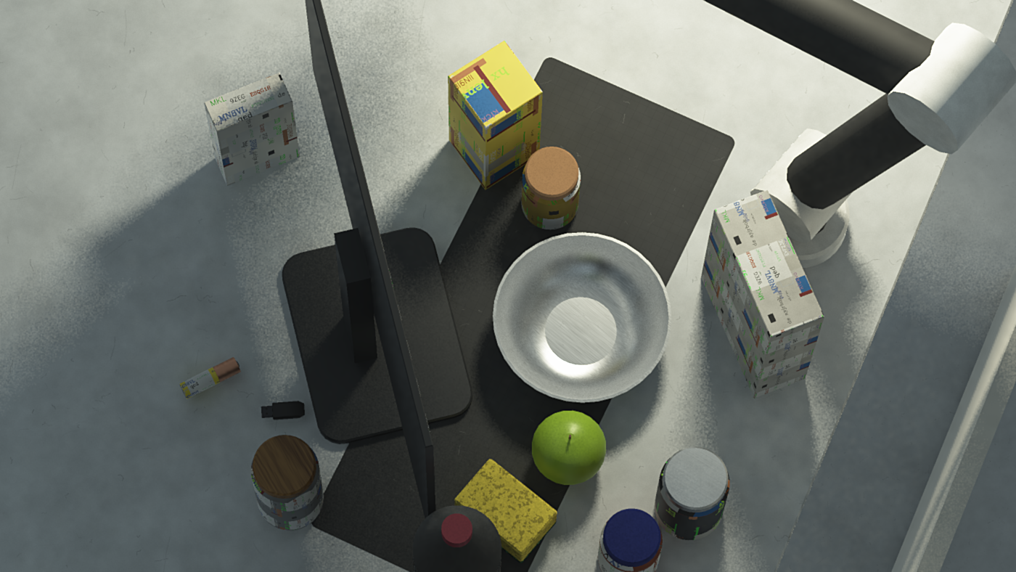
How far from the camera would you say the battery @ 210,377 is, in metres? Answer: 3.72 m
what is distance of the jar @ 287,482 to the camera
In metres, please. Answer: 3.56 m
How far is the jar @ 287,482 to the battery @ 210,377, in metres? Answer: 0.21 m
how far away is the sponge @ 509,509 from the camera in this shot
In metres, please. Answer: 3.65 m
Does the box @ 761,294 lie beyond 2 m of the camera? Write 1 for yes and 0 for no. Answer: 1
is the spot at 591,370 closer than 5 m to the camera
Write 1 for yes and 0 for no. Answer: 1
